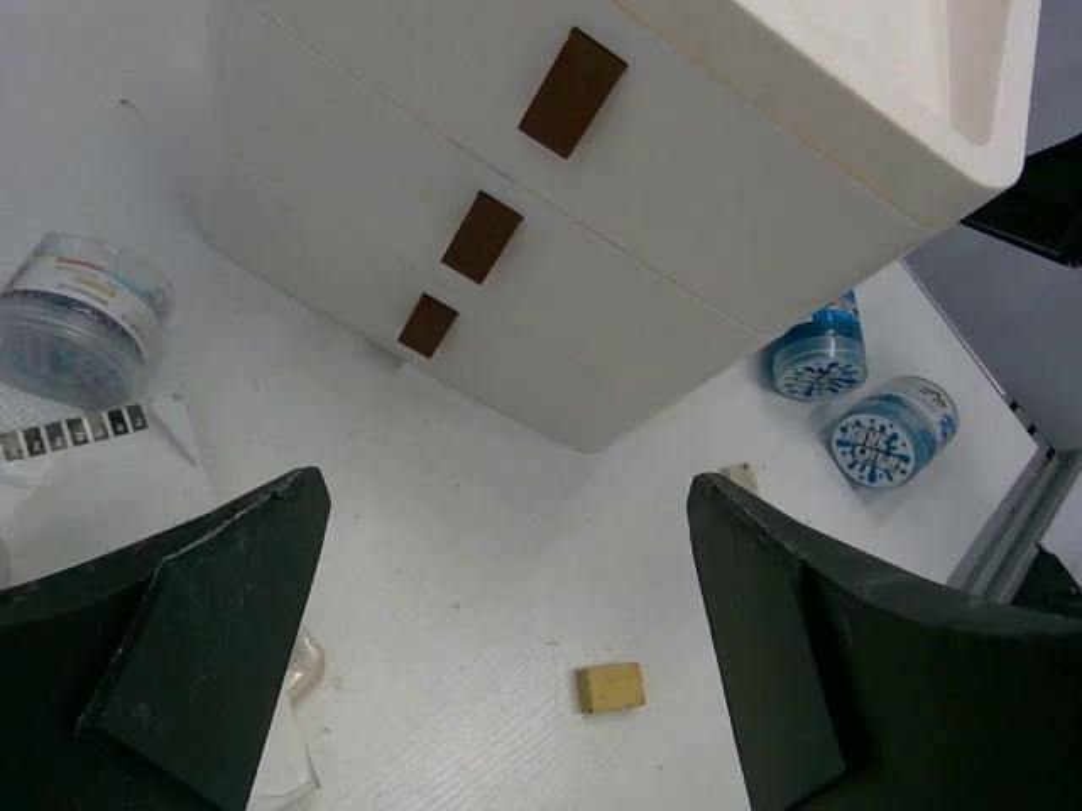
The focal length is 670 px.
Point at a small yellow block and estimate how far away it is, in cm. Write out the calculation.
Pixel: (611, 688)
Endpoints: (578, 692), (642, 683)
Size in the image = sqrt((642 - 578)**2 + (692 - 683)**2) = 65 px
Actual size ~ 3.5 cm
Distance from the camera = focal length * actual size / size in the image = 670 * 3.5 / 65 = 36.1 cm
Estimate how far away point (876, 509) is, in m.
0.499
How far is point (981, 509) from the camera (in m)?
0.556
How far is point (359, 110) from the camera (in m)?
0.240
